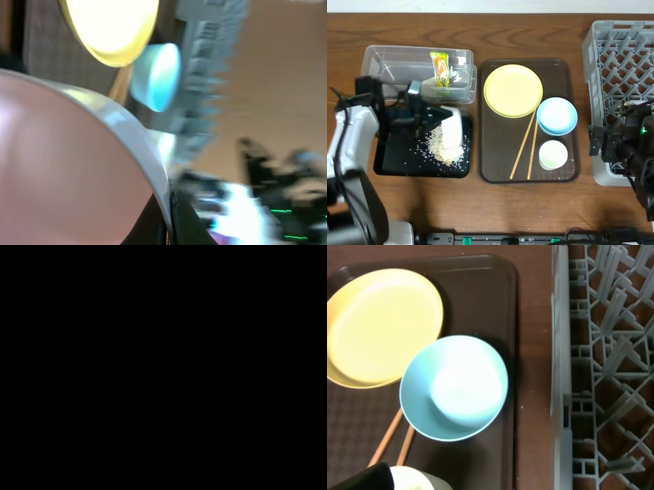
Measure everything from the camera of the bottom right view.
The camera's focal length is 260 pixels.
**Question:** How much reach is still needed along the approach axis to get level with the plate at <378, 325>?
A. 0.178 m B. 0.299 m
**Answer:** B

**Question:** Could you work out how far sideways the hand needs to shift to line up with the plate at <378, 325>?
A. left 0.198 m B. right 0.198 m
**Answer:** A

